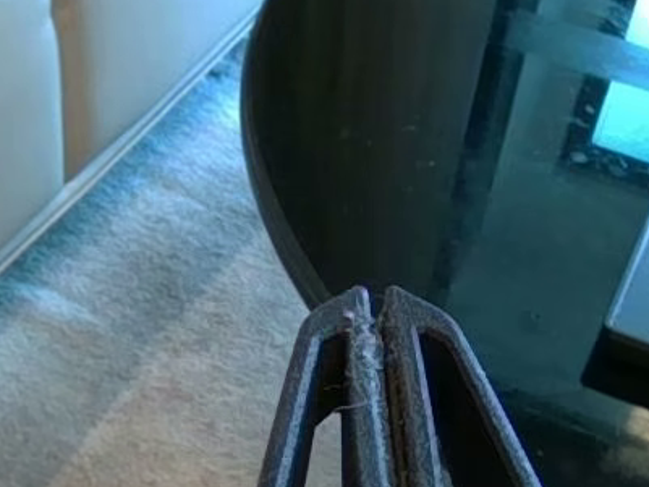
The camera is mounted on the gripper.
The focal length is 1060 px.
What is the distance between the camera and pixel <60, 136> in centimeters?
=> around 106.7 centimeters
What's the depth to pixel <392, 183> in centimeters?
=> around 62.7 centimeters
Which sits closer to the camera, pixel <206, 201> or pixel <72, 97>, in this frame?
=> pixel <72, 97>
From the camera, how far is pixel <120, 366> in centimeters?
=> around 111.3 centimeters
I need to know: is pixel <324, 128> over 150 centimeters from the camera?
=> no
